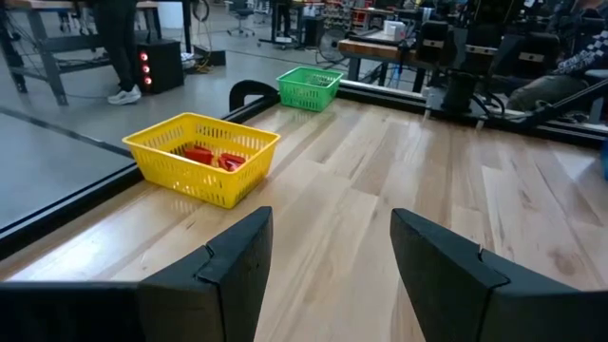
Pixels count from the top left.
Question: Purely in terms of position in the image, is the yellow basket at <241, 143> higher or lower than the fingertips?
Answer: higher

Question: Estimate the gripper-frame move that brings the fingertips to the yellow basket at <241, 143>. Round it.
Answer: 4 inches to the left, 2 inches down, 12 inches forward

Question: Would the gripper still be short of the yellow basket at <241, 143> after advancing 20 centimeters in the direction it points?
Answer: yes

